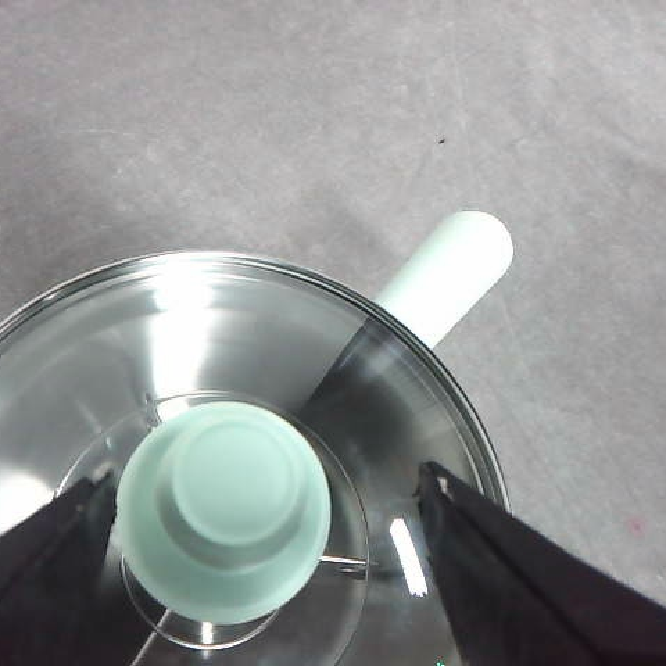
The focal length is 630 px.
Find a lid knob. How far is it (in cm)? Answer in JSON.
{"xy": [225, 509], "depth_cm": 12.4}
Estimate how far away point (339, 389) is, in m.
0.190
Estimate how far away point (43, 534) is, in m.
0.094
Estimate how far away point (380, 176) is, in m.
0.407
